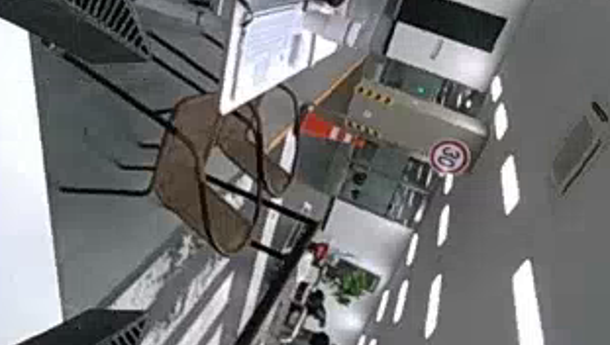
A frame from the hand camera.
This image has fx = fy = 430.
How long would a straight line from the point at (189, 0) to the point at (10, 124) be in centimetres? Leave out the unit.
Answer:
176
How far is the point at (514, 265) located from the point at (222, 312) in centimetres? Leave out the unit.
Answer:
329
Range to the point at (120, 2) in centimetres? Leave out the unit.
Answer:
15
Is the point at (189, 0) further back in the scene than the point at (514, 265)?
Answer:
no
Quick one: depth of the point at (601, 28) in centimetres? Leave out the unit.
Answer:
458
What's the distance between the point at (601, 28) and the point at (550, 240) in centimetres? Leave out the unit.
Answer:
255
